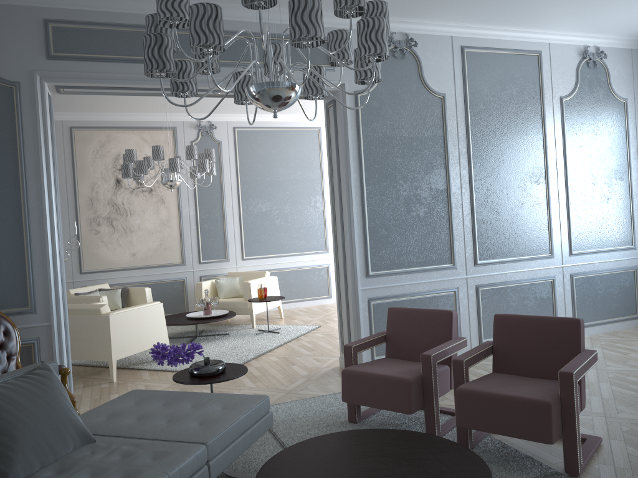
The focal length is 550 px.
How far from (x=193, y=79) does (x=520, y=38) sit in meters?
3.47

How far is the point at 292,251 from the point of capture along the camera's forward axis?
310 inches

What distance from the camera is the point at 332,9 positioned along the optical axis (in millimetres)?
4041

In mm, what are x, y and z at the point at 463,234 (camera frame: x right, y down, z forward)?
(1198, 41, 4588)

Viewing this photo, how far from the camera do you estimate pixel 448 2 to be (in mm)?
4053

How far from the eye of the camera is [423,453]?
2.21 m

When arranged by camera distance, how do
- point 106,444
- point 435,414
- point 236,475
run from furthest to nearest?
1. point 435,414
2. point 236,475
3. point 106,444

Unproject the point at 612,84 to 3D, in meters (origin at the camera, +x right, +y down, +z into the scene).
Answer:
(2.76, -1.37, 5.19)

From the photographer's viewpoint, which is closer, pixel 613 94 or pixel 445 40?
pixel 445 40

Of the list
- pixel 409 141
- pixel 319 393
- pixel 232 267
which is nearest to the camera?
pixel 319 393

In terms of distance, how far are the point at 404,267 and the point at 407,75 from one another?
153 centimetres

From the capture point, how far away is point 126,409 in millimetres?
2599

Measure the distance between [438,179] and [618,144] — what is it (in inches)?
79.4

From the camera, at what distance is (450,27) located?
4531 mm

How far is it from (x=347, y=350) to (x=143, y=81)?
2.22 meters

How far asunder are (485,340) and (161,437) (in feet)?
10.4

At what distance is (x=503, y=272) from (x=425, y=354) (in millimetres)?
2102

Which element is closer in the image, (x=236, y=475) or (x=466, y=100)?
(x=236, y=475)

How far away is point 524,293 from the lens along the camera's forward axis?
480cm

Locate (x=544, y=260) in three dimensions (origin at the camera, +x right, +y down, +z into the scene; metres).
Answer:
(1.99, 0.28, 4.88)

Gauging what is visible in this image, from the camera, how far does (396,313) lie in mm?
3440

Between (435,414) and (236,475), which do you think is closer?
(236,475)

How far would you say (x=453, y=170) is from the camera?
455cm
